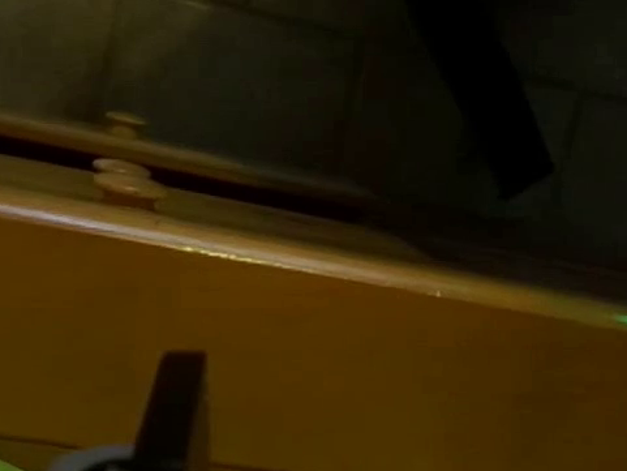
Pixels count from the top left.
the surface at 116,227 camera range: 34.7 centimeters.
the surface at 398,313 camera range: 36.5 centimeters.
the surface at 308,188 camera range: 92.4 centimeters.
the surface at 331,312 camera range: 36.1 centimeters.
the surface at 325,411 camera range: 36.5 centimeters.
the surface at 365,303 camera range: 36.2 centimeters.
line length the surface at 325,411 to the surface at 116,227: 10.5 centimeters.
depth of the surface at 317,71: 123.2 centimeters.
